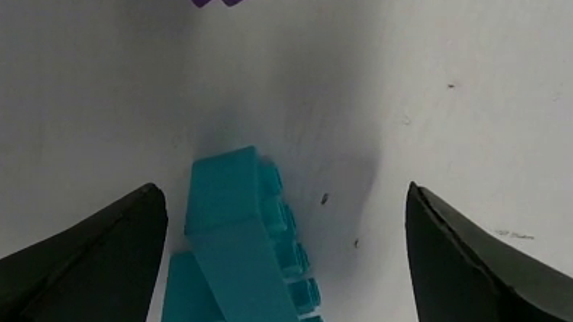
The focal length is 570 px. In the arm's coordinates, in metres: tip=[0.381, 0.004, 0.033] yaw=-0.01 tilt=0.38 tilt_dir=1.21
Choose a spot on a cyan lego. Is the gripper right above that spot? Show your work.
Cyan lego: pixel (242, 273)
Going straight down, the gripper lands at: (278, 158)
Offset right in the picture ≈ -0.013 m
Offset up in the picture ≈ -0.018 m
Picture right, in the arm's axes = (cos(yaw), sin(yaw)) = (cos(-0.01), sin(-0.01)) = (1.000, -0.010)
Picture up, in the arm's axes = (-sin(yaw), cos(yaw)) = (0.010, 1.000)
Move = offset right · picture right + offset up · picture up = -0.013 · (1.000, -0.010) + (-0.018) · (0.010, 1.000) = (-0.013, -0.018) m
Goal = tip + move = (0.381, 0.004) + (-0.013, -0.018) = (0.368, -0.014) m
Distance to move = √((-0.013)² + (-0.018)²) = 0.022 m
Lined up (within 0.02 m)? 0.022 ≥ 0.02, so no
